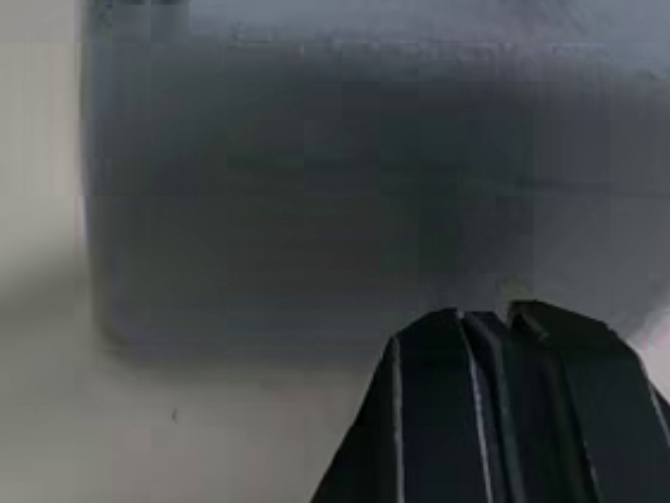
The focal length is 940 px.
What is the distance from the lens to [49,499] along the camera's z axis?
0.10 m

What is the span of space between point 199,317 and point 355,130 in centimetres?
3.3

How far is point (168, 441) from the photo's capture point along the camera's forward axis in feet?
0.33

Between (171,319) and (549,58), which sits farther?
(171,319)

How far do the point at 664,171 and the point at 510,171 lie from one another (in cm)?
1.5

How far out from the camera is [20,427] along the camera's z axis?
0.10 meters

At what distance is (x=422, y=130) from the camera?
0.259 ft

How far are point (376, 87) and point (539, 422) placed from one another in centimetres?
3.0

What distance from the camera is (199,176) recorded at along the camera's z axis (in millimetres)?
82

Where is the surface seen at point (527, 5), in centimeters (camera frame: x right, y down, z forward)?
(1.7, -2.1, 8.1)

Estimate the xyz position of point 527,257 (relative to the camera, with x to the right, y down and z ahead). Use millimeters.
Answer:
(20, 1, 95)

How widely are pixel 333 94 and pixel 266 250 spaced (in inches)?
0.82

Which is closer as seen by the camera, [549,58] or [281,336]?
[549,58]

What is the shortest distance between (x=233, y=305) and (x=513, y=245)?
3.0 cm

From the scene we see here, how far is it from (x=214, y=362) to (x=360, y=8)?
0.154 feet

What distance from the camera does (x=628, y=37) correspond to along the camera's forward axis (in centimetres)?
8.1

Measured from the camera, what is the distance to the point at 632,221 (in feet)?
0.30

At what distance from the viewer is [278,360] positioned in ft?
0.35

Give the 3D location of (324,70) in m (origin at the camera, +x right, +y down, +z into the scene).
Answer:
(-0.001, -0.014, 0.074)

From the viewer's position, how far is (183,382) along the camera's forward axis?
0.10 meters
